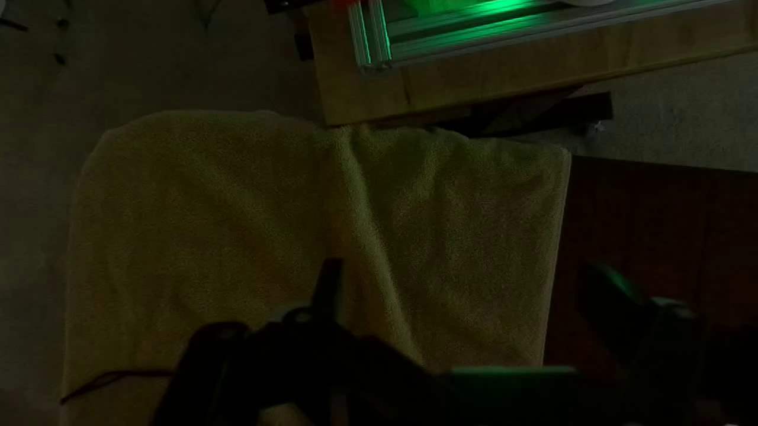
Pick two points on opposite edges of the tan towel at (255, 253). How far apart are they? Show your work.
True span ≈ 56.5 cm
Edges: (68, 253), (556, 253)
Apparent span = 556 - 68 = 488 px
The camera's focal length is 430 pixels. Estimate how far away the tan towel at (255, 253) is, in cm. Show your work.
Distance = focal length · true span / apparent span = 430 · 56.5 / 488 = 49.8 cm
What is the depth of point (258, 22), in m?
1.221
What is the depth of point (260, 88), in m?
1.229
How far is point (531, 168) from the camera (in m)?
0.502
